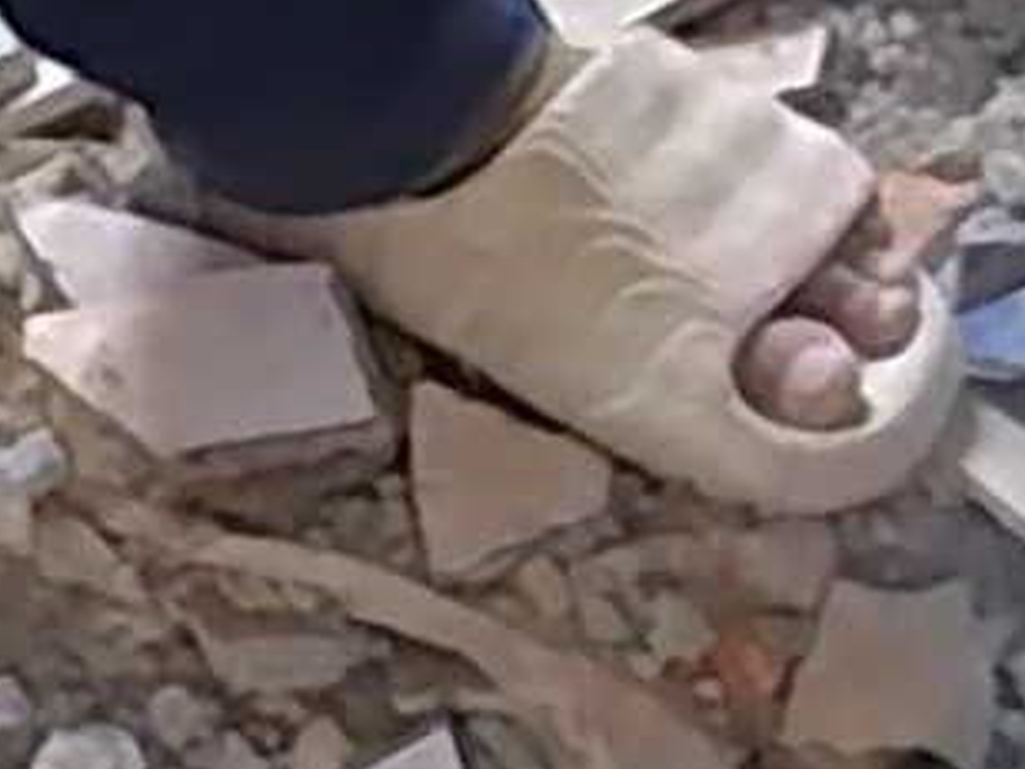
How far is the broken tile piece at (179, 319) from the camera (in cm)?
78.0
